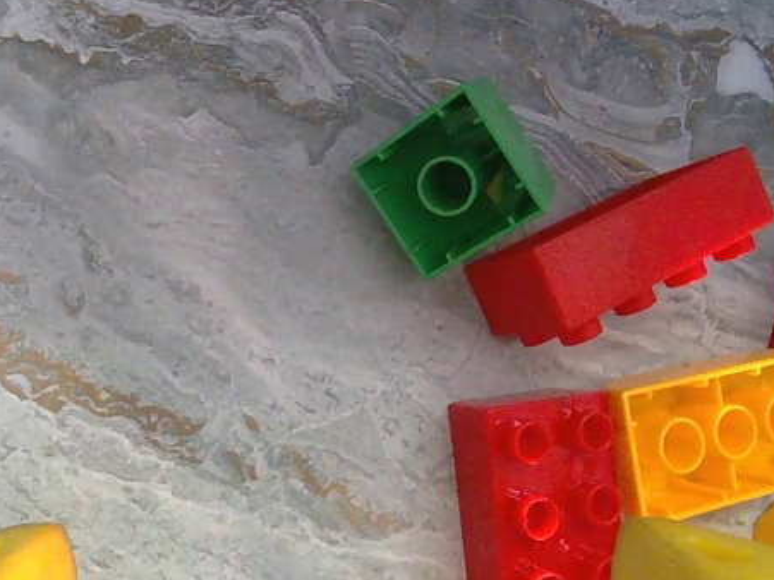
Question: Setting something down next to the orange lego at <731, 429> but not between the green lego at <457, 181> and the orange lego at <731, 429>, which side of the orange lego at <731, 429> should it go, left or right?
A. left
B. right
Answer: B.

Question: Asked to hand over the left-hand one of the two as seen in the picture, which would you give, the orange lego at <731, 429> or the green lego at <457, 181>?
A. the green lego
B. the orange lego
Answer: A.

Question: The red lego brick at <550, 287> would linger in the frame longest under a pan in which direction, right or left?
A. right
B. left
Answer: A.

Question: In which direction, right or left, would the red lego brick at <550, 287> travel across the frame if it were taken away from the middle?
A. left
B. right
Answer: B.

Question: If rows were numbered upward starting from the bottom edge, which of the green lego at <457, 181> or the red lego brick at <550, 287> would be in a higher-numbered row?
A. the red lego brick
B. the green lego
Answer: B.

